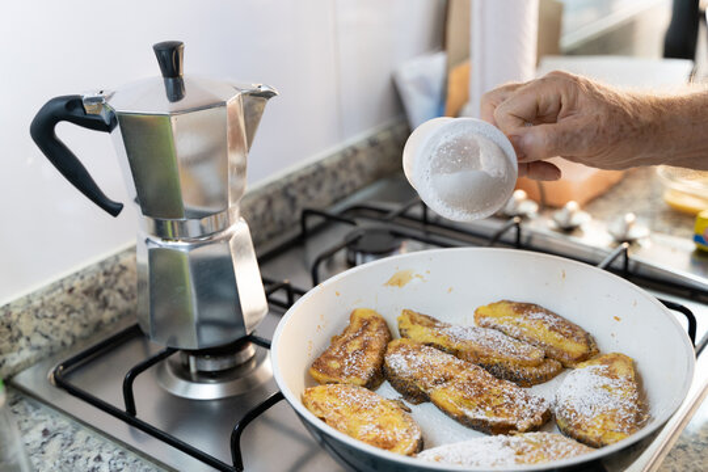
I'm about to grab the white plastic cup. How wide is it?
Approx. 2.6 in.

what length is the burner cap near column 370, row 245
Approx. 1.8 in.

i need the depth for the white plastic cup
Approx. 28.3 in.

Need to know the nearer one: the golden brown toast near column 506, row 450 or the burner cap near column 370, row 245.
The golden brown toast.

